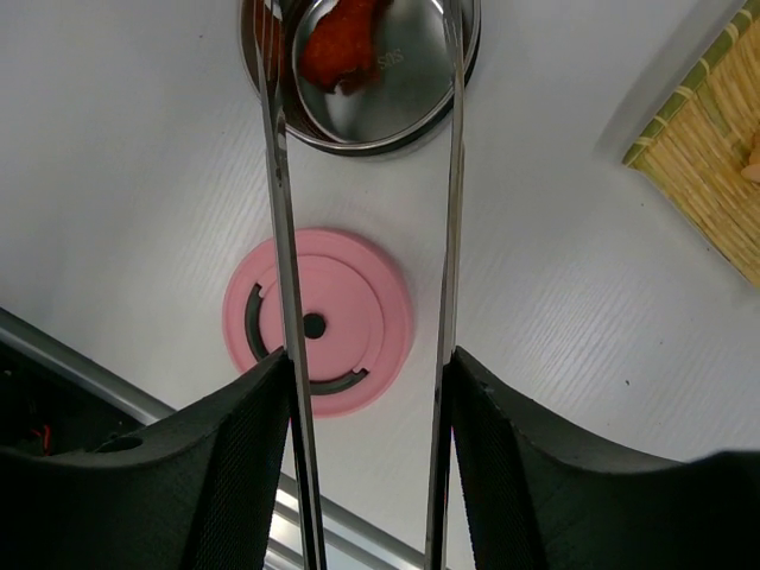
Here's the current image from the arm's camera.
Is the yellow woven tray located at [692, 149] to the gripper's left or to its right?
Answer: Right
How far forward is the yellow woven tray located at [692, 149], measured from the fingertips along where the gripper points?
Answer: 12.8 centimetres
